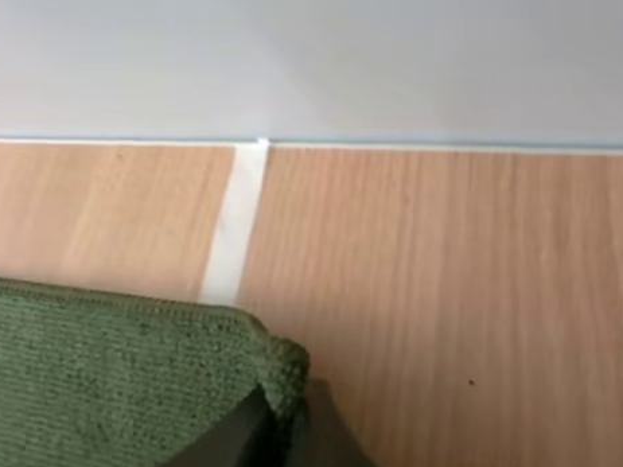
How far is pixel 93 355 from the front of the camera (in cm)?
15.5

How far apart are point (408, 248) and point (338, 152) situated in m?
0.038

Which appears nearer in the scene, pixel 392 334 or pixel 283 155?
pixel 392 334

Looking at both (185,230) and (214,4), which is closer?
(214,4)

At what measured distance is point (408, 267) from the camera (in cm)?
14.3

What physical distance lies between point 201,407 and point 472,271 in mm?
81

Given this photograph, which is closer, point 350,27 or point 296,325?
point 350,27

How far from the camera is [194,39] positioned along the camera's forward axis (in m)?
0.132

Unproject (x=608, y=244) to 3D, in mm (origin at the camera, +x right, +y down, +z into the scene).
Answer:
(77, 3, 129)

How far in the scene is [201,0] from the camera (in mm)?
120

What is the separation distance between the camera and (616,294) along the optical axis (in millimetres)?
124

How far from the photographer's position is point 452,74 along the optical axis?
0.409 feet

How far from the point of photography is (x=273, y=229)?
16.0 cm

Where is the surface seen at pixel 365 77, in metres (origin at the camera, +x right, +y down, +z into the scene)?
(0.014, -0.039, 0.132)

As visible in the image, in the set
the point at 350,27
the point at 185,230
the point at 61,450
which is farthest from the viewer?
the point at 185,230

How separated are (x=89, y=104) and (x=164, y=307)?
6.9 centimetres

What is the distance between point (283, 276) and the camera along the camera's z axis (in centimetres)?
15.4

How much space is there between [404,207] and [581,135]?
0.052m

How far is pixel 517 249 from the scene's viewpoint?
0.136 m

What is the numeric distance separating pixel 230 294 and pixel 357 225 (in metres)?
0.043

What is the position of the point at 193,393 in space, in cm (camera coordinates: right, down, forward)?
(-3.1, 4.3, 14.0)

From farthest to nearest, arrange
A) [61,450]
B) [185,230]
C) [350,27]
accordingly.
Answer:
[185,230] → [61,450] → [350,27]
